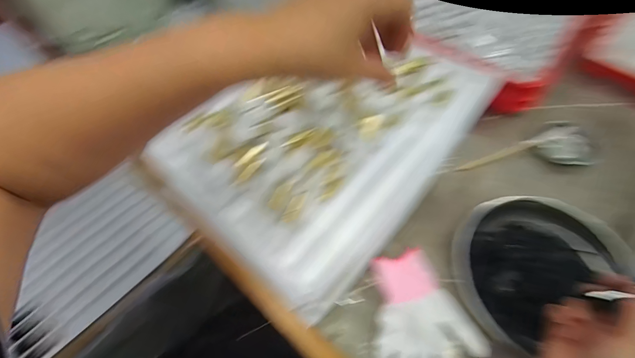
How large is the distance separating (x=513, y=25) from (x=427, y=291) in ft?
1.55

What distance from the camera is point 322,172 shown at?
1.244 ft

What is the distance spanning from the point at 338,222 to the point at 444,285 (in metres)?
0.17

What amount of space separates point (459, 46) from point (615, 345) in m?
0.44

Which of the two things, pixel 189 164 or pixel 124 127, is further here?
pixel 189 164

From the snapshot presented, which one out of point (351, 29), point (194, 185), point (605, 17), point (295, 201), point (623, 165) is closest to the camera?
point (351, 29)

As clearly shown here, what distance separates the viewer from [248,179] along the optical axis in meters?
0.37

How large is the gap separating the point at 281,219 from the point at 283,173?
58 mm

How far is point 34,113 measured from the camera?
0.17m

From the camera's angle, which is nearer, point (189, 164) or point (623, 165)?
point (189, 164)

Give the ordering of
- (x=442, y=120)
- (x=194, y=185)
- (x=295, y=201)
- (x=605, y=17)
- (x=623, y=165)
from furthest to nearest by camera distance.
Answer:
(x=605, y=17) > (x=623, y=165) > (x=442, y=120) > (x=194, y=185) > (x=295, y=201)

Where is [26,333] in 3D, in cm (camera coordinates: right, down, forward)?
(-57.5, 30.5, 60.1)

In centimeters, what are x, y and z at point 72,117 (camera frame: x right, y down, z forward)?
(-14.9, -3.7, 18.5)

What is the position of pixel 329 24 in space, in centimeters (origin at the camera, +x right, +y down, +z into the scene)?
(0.8, -9.7, 19.2)

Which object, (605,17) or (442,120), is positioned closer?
(442,120)

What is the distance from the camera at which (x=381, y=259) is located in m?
0.41

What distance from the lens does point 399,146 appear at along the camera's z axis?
0.41m

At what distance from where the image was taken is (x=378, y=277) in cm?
39.5

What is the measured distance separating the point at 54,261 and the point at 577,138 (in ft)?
3.41

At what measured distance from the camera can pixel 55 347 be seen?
592mm

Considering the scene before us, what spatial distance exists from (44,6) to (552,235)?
0.84 m

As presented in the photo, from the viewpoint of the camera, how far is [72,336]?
1.965ft

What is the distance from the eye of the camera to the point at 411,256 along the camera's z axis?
409 mm
